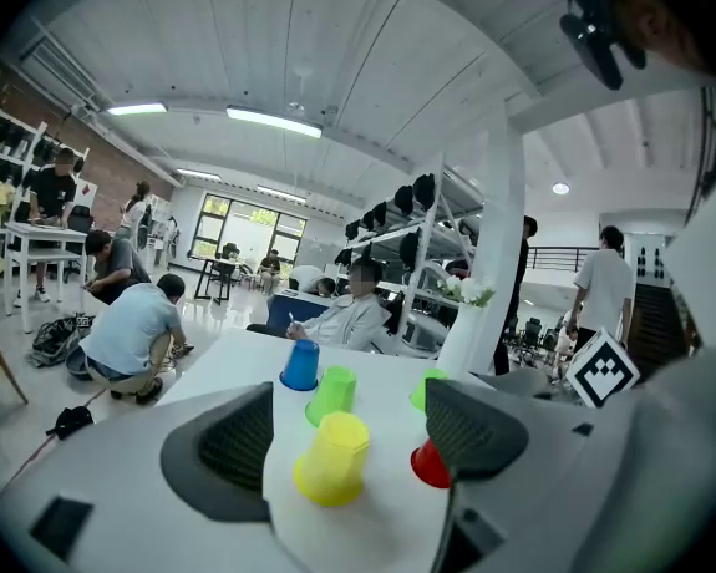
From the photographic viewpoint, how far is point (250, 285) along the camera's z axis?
4432mm

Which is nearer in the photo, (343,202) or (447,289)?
(447,289)

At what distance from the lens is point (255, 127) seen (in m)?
2.16

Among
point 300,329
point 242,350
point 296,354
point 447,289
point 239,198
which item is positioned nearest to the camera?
point 296,354

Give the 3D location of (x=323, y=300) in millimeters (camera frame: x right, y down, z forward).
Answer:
(-396, 163, 2101)

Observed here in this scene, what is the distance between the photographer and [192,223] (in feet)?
12.65

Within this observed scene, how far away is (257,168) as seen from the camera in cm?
336.6

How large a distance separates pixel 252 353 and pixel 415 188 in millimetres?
1258

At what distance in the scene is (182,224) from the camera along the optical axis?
3754 mm

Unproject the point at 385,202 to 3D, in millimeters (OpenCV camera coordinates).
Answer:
(276, -839, 1780)

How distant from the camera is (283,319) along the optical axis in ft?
5.63

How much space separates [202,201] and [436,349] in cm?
606.5

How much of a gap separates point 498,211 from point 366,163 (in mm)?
2408

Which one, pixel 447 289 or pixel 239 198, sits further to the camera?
pixel 239 198

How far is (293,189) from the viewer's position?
160.91 inches

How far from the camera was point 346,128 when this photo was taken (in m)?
2.06

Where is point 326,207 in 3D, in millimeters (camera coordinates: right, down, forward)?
(-789, -2043, 4591)

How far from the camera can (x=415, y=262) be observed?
114.0 cm

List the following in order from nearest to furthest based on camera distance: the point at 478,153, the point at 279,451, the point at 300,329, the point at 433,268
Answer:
1. the point at 279,451
2. the point at 300,329
3. the point at 433,268
4. the point at 478,153

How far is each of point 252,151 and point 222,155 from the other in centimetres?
85.6

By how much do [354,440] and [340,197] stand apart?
450.9 centimetres

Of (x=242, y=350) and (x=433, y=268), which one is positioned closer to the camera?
(x=242, y=350)

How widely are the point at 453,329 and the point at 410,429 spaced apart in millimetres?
361
